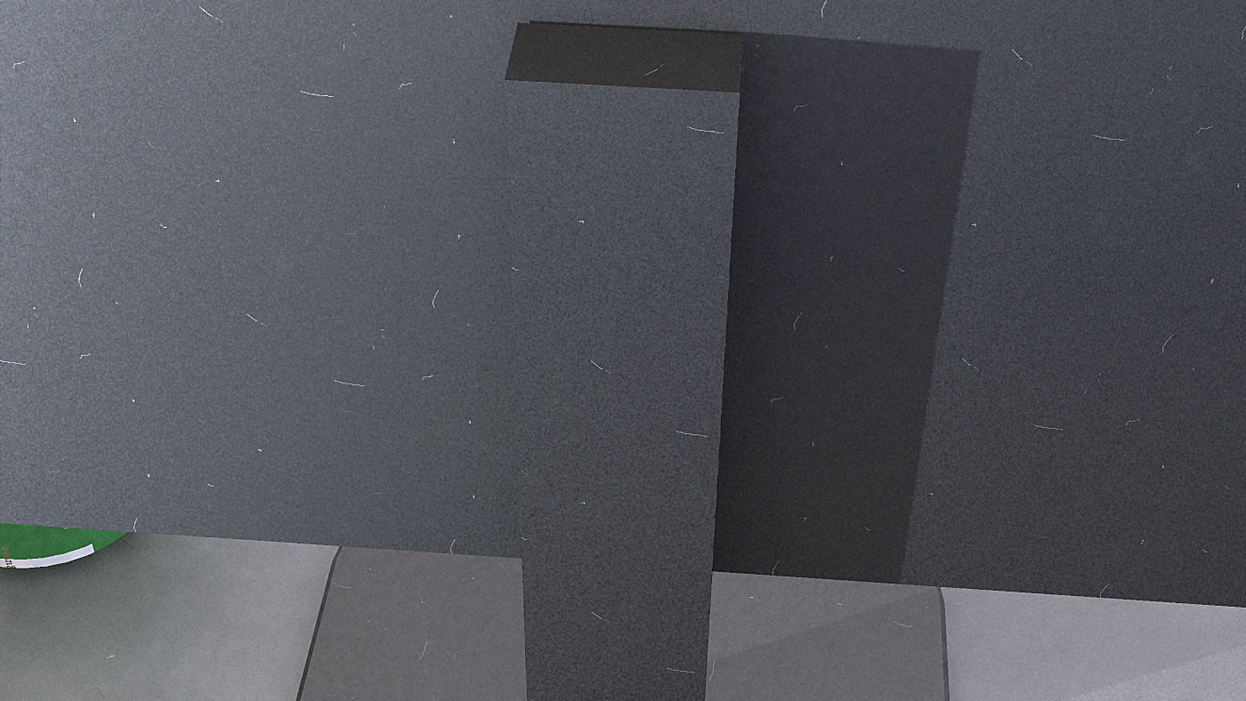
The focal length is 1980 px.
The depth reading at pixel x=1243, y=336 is 0.53 m.
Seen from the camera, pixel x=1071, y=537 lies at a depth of 0.58 m.
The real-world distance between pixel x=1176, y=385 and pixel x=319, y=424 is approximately 0.24 m.
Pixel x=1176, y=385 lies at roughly 0.54 m from the camera.
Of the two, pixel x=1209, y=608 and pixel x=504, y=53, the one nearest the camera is pixel x=504, y=53.
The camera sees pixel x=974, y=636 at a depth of 0.70 m.
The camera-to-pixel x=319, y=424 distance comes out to 0.58 m.
